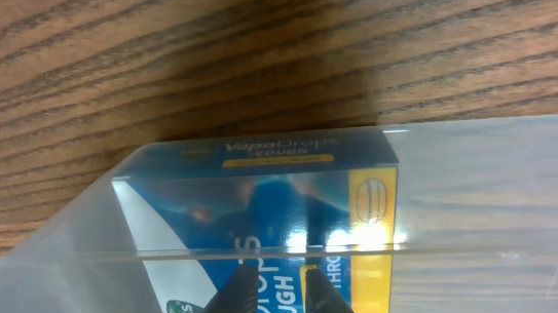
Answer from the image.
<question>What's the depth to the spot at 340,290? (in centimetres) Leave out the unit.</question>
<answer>10.5</answer>
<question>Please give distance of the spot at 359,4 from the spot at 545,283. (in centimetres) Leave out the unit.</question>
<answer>13.5</answer>
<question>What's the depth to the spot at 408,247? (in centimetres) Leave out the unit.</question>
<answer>13.3</answer>
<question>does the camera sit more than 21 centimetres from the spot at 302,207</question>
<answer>no</answer>
